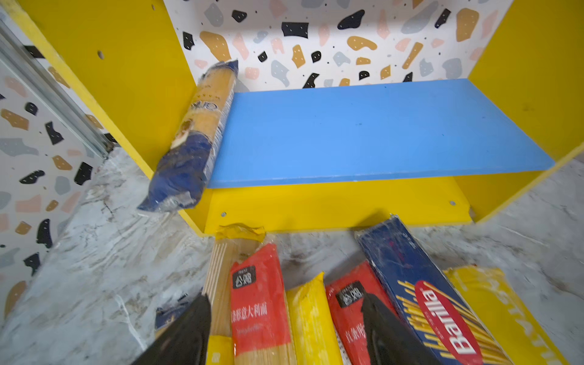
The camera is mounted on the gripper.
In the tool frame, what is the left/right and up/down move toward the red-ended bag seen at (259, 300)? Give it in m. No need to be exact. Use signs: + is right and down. (-0.03, 0.13)
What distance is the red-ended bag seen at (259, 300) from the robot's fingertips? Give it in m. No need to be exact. 0.17
